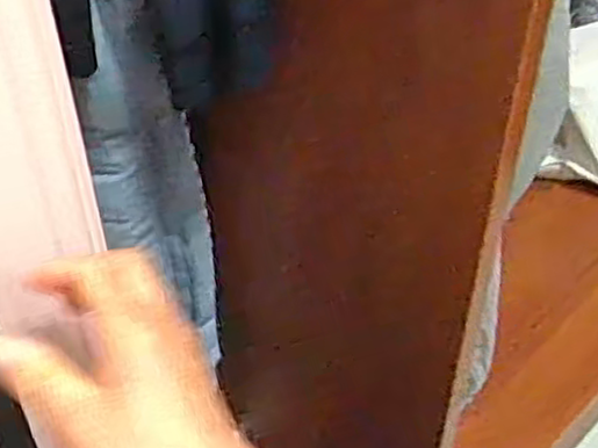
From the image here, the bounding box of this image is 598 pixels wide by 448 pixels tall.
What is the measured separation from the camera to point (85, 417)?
342 mm

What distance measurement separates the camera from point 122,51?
0.481 metres

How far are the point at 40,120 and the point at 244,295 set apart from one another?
0.387 meters

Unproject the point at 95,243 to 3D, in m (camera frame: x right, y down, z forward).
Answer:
(-0.115, 0.010, 0.476)

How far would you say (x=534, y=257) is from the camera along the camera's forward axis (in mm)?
1227

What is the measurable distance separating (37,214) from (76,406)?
0.377 feet

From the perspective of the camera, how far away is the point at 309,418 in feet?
2.433

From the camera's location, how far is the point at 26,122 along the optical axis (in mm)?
384

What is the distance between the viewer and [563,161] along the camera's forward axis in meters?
1.122

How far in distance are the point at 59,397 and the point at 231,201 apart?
395 millimetres

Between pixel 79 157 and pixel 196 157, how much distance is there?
0.530 feet

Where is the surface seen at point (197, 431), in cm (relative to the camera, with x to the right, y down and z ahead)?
(-4.2, 8.5, 35.3)

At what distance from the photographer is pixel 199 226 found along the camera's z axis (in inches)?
24.82

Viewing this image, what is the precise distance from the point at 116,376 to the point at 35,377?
0.033 m

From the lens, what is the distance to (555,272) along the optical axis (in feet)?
4.002

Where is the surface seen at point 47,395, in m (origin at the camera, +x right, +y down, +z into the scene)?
(-0.101, 0.069, 0.344)

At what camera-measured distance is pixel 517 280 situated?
4.103ft
